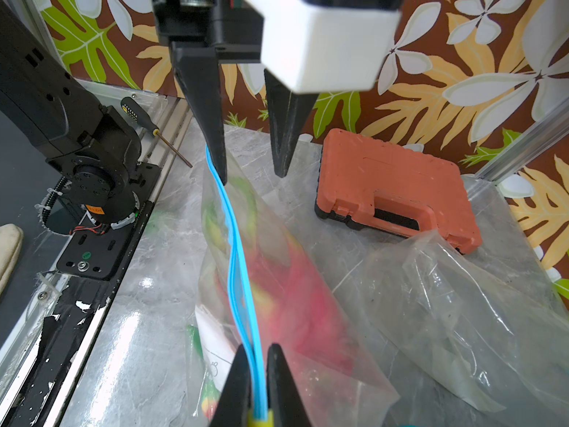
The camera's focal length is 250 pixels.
Question: What is the longest dimension of the orange tool case @ (387, 187)?
Options: 40.1 cm | 27.0 cm
Answer: 27.0 cm

